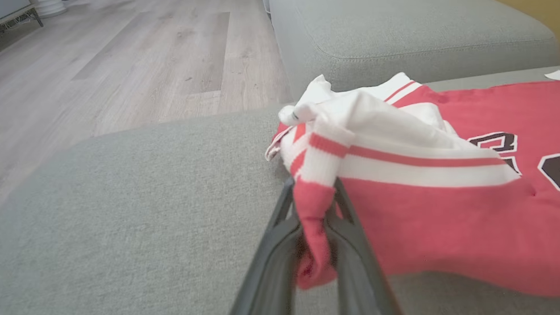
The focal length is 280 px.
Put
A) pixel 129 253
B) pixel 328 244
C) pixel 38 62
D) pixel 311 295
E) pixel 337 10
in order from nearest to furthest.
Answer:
1. pixel 328 244
2. pixel 311 295
3. pixel 129 253
4. pixel 337 10
5. pixel 38 62

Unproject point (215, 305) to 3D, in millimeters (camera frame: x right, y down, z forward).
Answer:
(-36, 83, 158)

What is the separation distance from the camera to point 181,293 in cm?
16.7

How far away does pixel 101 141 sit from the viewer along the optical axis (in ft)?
1.098

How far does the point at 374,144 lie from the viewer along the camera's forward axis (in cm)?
10.5

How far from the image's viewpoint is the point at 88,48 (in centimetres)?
174.6

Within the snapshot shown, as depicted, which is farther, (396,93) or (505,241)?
(396,93)

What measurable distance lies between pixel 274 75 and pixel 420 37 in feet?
2.537

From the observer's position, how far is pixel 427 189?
109mm

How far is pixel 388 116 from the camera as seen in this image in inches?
4.04

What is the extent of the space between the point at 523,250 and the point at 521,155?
5.02 inches

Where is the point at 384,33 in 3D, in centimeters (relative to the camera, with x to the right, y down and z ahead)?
(20.2, -24.1, 52.0)

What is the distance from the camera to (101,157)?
299mm

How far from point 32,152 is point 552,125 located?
1.302 meters

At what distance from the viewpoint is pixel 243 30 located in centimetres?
171.5

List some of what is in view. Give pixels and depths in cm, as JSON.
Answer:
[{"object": "floor", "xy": [119, 56], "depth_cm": 158.4}]

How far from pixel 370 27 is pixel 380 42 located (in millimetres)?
55

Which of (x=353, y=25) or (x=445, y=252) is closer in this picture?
(x=445, y=252)
